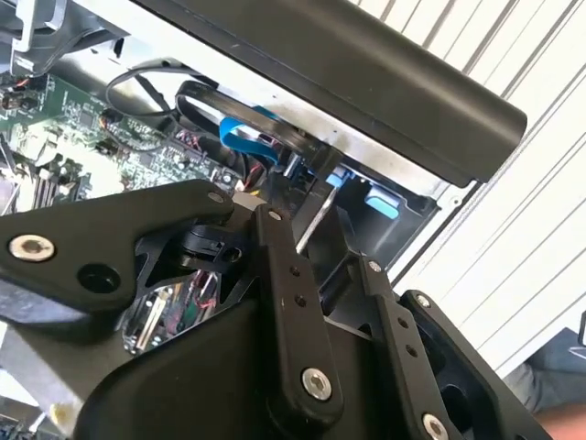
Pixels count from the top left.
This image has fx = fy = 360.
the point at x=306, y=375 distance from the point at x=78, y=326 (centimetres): 4.1
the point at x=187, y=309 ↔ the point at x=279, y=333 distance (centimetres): 26.8
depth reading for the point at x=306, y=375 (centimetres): 6.4
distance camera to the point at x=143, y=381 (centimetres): 5.7
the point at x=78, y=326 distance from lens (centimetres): 6.3
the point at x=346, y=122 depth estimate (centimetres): 14.7
